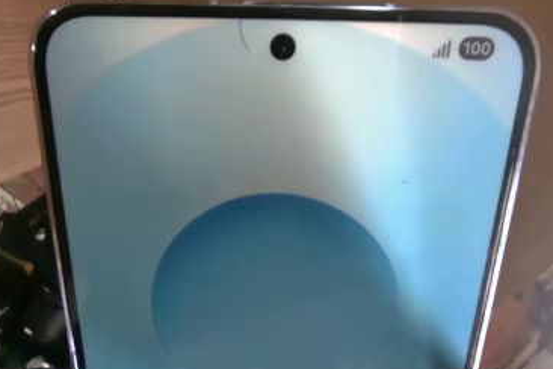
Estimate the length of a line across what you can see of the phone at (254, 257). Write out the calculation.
Actual size ≈ 7.0 cm
Edge pixels: (59, 257), (499, 257)
Size in pixels = 499 − 59 = 440 px
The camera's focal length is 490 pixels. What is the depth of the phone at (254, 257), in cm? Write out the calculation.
Distance = focal length × actual size / size in pixels = 490 × 7.0 / 440 = 7.8 cm
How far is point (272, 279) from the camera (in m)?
0.080
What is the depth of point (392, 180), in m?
0.074
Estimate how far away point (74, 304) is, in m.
0.082
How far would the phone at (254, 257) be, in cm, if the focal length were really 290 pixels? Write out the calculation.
Distance = focal length × actual size / size in pixels = 290 × 7.0 / 440 = 4.6 cm
